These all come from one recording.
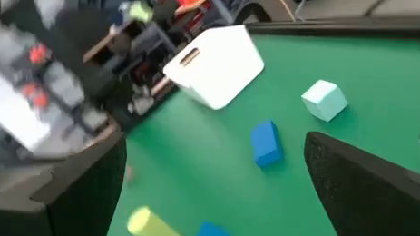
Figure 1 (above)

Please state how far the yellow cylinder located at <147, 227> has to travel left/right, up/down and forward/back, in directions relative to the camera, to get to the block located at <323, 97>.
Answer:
Right 18.4 centimeters / up 12.9 centimeters / forward 1.8 centimeters.
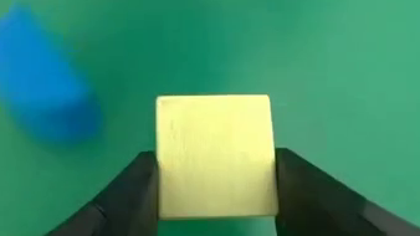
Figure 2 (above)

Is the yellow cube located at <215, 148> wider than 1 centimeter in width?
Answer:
Yes.
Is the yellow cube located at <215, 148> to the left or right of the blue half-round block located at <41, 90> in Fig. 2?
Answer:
Right.
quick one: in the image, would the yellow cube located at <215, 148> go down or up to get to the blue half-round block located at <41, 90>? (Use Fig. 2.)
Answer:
Up.
